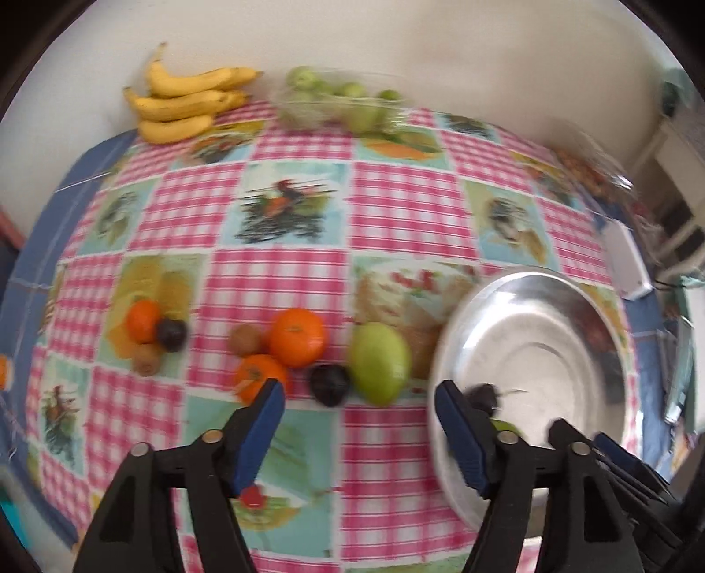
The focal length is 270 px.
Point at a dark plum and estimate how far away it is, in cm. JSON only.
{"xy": [329, 384], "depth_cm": 16.4}
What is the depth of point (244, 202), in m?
0.24
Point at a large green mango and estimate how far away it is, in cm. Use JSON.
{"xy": [381, 362], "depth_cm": 16.0}
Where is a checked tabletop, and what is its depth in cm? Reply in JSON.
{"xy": [397, 212], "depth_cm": 24.8}
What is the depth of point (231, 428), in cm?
7.9
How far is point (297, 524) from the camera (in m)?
0.14
